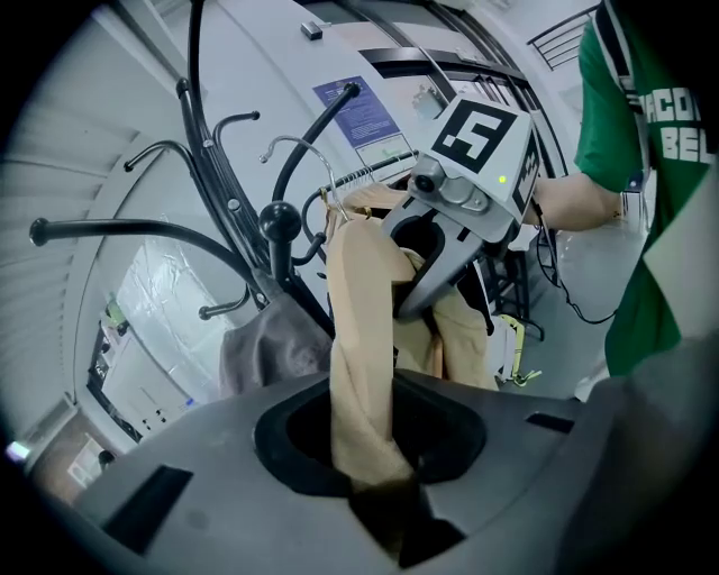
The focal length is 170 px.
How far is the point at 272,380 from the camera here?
137 mm

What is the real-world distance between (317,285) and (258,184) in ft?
1.902

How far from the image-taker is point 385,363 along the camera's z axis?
85 mm

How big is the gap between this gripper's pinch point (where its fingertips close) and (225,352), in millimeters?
136

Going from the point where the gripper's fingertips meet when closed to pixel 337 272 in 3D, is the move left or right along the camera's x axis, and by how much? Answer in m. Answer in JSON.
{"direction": "left", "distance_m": 0.021}

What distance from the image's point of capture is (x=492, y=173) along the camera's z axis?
0.083 metres

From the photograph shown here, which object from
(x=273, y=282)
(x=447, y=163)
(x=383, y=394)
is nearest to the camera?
(x=383, y=394)

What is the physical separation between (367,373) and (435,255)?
10.6cm

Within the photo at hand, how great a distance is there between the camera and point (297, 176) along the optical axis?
0.700m

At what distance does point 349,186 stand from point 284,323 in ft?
1.941

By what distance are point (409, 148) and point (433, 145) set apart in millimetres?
928

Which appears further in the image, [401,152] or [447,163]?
[401,152]

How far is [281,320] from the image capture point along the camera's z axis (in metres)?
0.152

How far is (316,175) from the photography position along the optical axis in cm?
71.4

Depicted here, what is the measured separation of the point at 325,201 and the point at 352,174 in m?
0.147

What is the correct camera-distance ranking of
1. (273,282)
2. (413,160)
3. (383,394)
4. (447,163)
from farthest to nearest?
(413,160), (273,282), (447,163), (383,394)

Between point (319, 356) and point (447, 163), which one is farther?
point (319, 356)

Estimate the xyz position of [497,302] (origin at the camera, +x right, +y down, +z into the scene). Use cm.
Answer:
(137.0, 16.0, 145.4)

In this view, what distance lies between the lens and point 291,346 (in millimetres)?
147

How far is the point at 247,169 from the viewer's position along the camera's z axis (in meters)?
0.643

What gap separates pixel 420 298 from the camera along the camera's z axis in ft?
0.452

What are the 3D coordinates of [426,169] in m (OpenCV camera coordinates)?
(0.051, -0.094, 0.114)

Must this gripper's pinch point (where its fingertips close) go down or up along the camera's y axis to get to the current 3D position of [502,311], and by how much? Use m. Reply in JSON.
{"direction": "down", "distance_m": 0.186}

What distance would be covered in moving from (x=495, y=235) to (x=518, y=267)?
137.9 centimetres

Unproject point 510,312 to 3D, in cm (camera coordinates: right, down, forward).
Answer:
(132.0, 23.0, 121.7)

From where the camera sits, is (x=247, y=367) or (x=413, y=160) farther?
(x=413, y=160)

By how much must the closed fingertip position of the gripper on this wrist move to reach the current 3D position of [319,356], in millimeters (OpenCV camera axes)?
(-49, 14, 46)
